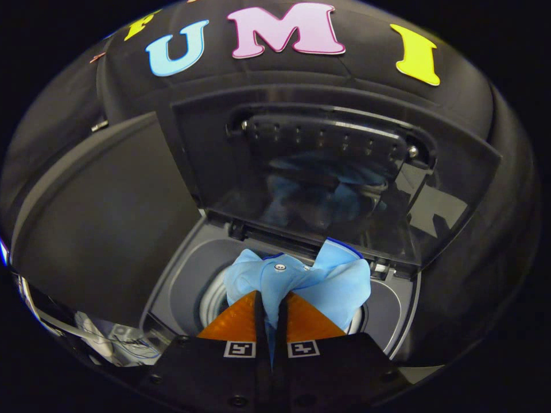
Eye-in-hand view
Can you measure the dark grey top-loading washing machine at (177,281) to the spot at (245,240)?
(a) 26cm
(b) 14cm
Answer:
b
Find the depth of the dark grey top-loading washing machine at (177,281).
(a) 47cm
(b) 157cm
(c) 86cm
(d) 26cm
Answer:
d
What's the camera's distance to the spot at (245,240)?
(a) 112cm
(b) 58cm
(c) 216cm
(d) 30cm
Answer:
d
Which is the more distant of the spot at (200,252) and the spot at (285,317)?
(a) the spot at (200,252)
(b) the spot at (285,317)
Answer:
a
